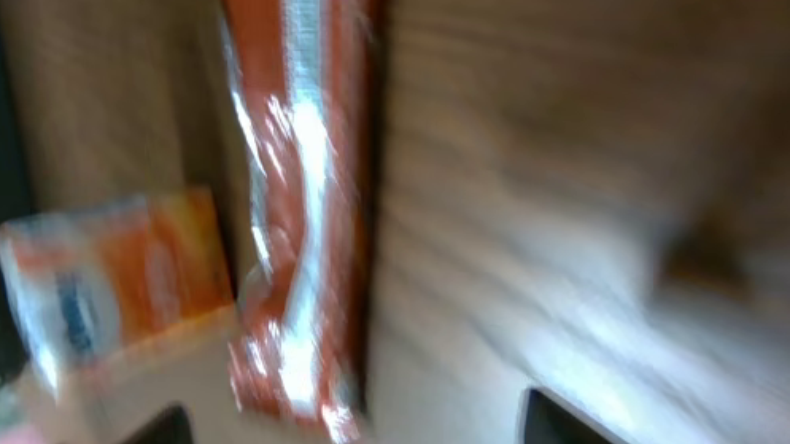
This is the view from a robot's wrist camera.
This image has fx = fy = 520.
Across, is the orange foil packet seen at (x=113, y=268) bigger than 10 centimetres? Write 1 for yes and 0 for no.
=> 0
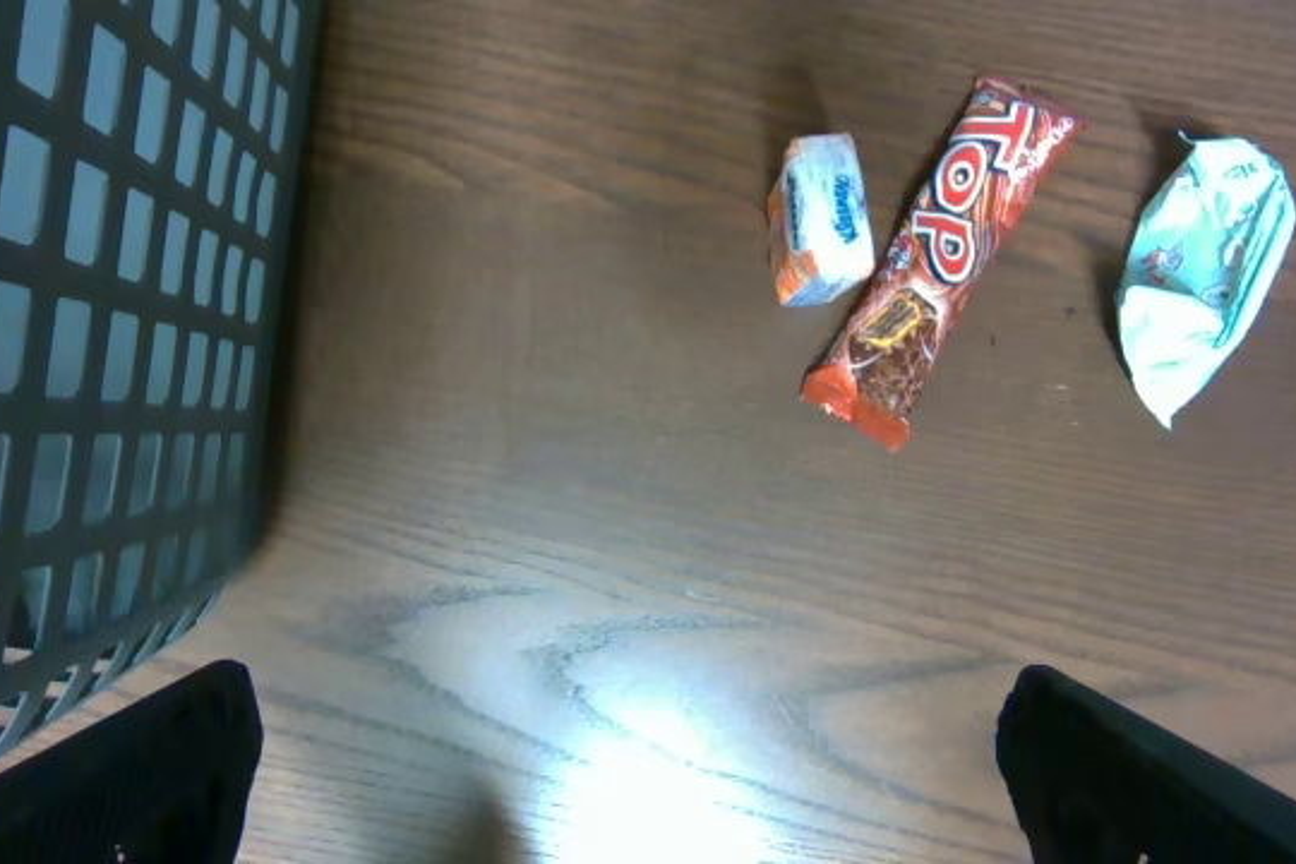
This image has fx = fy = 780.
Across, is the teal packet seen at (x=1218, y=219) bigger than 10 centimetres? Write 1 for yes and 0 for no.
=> 0
